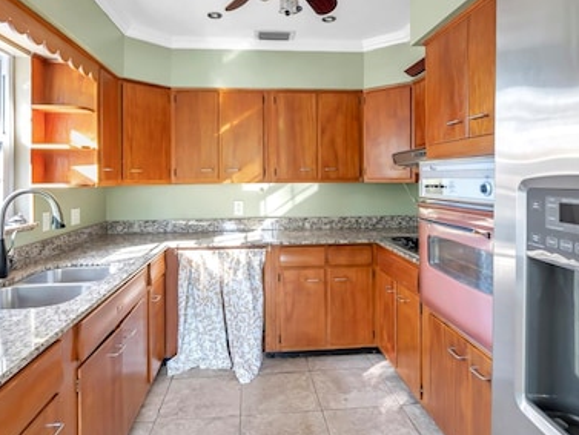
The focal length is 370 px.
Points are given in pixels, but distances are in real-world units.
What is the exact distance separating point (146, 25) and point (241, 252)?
1952 millimetres

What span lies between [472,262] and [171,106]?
2585 millimetres

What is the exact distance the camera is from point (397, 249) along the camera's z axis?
2.50 meters

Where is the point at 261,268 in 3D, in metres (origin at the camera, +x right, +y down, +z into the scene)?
(-0.21, 0.36, 2.87)

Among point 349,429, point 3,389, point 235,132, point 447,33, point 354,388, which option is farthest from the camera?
point 235,132

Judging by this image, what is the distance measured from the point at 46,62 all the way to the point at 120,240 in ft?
4.42

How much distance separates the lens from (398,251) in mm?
2469

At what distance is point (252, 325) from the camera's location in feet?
9.30

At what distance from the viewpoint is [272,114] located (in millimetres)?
3187

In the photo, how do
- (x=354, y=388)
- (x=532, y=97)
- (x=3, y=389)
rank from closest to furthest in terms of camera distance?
(x=532, y=97) → (x=3, y=389) → (x=354, y=388)

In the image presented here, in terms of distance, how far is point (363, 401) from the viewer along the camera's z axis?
2.44 meters

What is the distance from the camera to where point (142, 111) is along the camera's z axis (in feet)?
9.62

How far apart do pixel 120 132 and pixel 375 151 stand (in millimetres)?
2054

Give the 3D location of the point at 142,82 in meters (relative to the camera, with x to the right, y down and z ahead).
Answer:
(-1.20, -1.11, 2.93)

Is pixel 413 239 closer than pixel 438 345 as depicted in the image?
No

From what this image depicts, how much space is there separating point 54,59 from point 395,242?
100 inches

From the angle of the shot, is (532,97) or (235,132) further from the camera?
(235,132)

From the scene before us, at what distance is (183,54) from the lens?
3.10 metres

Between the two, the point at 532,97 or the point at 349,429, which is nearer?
the point at 532,97

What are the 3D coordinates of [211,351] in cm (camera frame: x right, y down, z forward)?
(-57, 96, 286)

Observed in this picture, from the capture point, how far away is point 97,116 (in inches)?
96.9

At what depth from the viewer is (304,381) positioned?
2.66 meters

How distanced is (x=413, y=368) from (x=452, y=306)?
692mm
